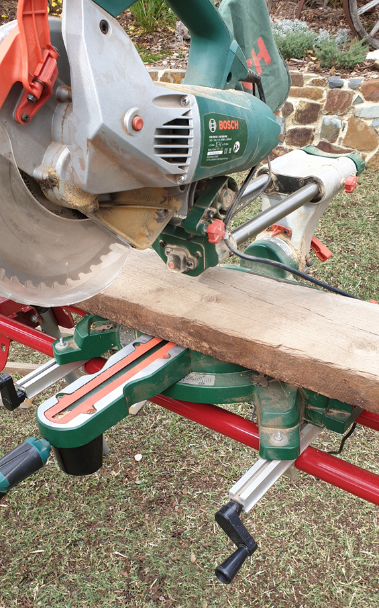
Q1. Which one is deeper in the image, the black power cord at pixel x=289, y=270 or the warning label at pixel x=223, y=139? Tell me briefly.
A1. Looks like the black power cord.

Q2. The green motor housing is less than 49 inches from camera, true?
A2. yes

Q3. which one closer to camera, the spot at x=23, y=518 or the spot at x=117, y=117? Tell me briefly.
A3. The spot at x=117, y=117 is nearer the lens.

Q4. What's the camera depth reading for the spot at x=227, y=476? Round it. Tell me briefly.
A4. That's 50 inches.

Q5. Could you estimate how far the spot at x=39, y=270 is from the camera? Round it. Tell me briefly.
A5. Roughly 29 inches.

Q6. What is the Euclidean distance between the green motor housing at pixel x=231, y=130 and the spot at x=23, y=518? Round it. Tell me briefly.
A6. Just about 30 inches.

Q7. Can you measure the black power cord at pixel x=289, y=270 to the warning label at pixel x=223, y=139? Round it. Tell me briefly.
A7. About 10 inches, straight-line.

